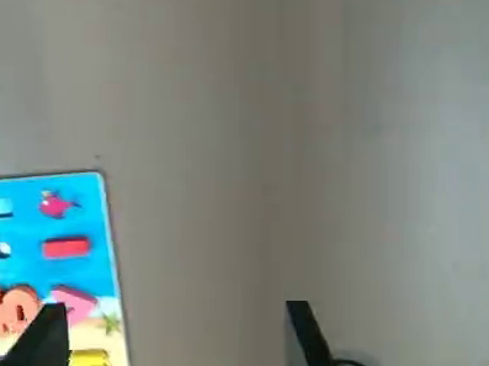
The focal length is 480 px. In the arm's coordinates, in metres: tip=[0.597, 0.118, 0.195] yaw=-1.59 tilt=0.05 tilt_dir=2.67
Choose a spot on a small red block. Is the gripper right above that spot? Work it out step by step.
Small red block: at (58, 248)
Spot straight below the gripper: (200, 179)
Gap right in the picture: about -0.104 m
Gap up in the picture: about -0.050 m
Picture right, in the arm's axes = (cos(yaw), sin(yaw)) = (cos(-1.59), sin(-1.59)) = (-0.019, -1.000)
Picture up, in the arm's axes = (-sin(yaw), cos(yaw)) = (1.000, -0.019)
Move = gap right * picture right + gap up * picture up = -0.104 * (-0.019, -1.000) + (-0.050) * (1.000, -0.019) = (-0.048, 0.105) m
New position = tip + move = (0.597, 0.118) + (-0.048, 0.105) = (0.549, 0.223) m
Length of the move = sqrt((-0.048)^2 + 0.105^2) = 0.115 m
Lined up (within 0.02 m)? 0.115 >= 0.02, so no
